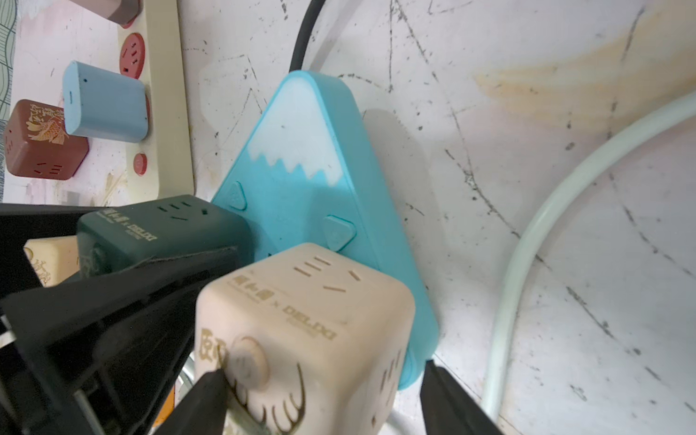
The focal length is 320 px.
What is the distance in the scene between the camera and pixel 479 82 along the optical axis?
0.15 m

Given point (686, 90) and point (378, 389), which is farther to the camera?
point (686, 90)

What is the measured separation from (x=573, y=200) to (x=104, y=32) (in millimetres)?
444

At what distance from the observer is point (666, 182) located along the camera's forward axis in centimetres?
12.2

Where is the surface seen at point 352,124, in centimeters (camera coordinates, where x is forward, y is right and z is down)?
(13.9, 0.2, -3.9)

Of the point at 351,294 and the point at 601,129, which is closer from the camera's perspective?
the point at 351,294

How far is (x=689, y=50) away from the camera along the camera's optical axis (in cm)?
11.9

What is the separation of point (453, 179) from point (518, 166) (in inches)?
1.05

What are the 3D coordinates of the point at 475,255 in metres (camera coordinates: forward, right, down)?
(0.149, 0.057, 0.016)

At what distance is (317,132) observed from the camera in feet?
0.43

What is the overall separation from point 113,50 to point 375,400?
39.9cm

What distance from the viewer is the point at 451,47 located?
15.5 cm

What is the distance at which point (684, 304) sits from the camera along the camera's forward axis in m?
0.12

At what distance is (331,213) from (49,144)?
0.35 meters

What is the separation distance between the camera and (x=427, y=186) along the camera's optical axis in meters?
0.16

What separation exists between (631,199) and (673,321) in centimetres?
4.1

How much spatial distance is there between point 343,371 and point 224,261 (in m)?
0.08

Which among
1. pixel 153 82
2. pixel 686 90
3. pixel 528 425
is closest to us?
pixel 686 90

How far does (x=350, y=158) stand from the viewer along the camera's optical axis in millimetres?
131

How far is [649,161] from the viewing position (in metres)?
0.12

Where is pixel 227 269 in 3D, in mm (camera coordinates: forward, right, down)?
(135, -53, 21)

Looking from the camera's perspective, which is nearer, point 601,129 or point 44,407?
point 44,407

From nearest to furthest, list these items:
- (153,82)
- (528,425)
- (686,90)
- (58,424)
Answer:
1. (58,424)
2. (686,90)
3. (528,425)
4. (153,82)
